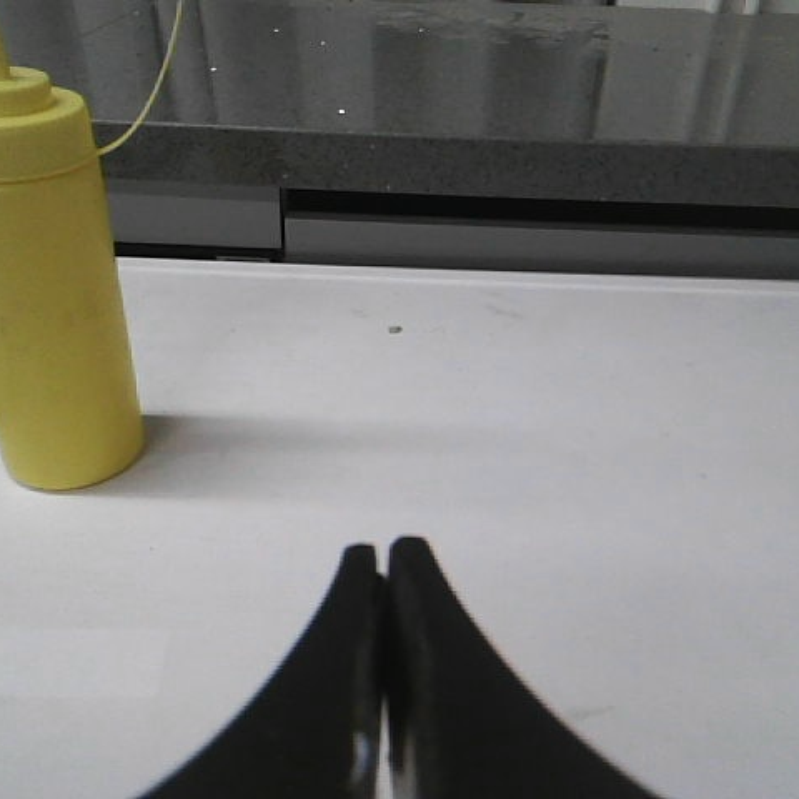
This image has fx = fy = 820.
1. With respect to the gripper, is the bottle at (10, 167) located on the left or on the right?
left
2. Which way in the onboard image, up or down, gets the tool pointing at the bottle at (10, 167)?
up
3. How far does the TCP still need to travel forward to reach the level of the bottle at (10, 167), in centimeters?
around 19.5 centimetres
